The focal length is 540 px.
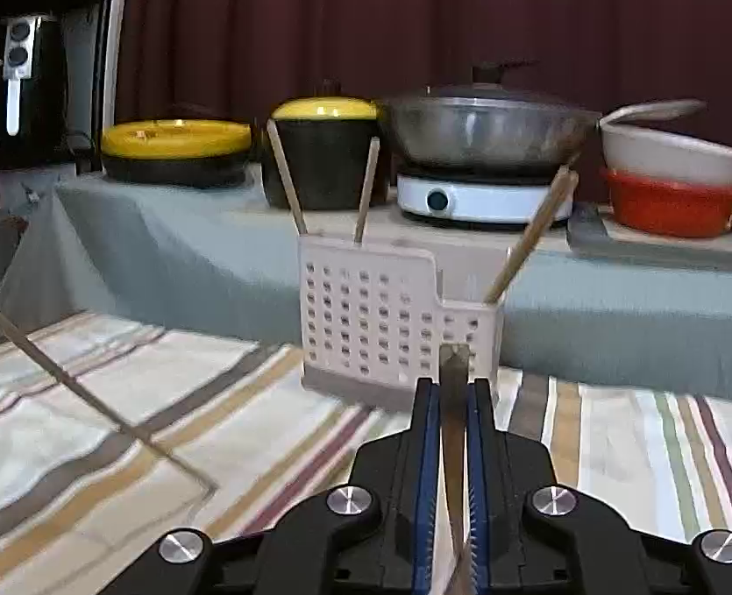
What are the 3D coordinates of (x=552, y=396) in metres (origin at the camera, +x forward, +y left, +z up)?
(0.490, -0.176, -0.097)

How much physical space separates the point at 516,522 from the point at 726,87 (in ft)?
3.643

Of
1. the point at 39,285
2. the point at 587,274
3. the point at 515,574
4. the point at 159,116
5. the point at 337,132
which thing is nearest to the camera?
the point at 515,574

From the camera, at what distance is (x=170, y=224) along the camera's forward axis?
30.21 inches

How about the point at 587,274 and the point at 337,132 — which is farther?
the point at 337,132

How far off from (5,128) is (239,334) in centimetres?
70.3

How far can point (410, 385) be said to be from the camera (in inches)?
18.28

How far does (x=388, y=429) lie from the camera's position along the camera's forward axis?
44.1 cm

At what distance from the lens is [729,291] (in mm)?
510

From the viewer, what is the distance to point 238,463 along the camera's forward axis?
387 mm

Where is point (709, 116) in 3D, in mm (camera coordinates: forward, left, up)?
(865, -669, 356)

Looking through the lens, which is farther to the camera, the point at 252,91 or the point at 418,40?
the point at 252,91

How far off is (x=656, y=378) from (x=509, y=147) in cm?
32.2

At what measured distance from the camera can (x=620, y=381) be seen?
54.3 centimetres

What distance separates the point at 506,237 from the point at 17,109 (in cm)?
98.6

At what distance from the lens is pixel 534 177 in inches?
25.40

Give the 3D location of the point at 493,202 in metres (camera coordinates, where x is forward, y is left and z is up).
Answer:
(0.638, -0.154, 0.115)

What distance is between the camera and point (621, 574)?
5.5 centimetres

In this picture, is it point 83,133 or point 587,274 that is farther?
point 83,133

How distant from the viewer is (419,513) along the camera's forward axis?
78mm

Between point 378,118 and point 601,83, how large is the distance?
0.512 metres

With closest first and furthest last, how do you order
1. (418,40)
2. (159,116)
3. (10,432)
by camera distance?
(10,432) < (418,40) < (159,116)

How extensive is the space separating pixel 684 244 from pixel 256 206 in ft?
2.109
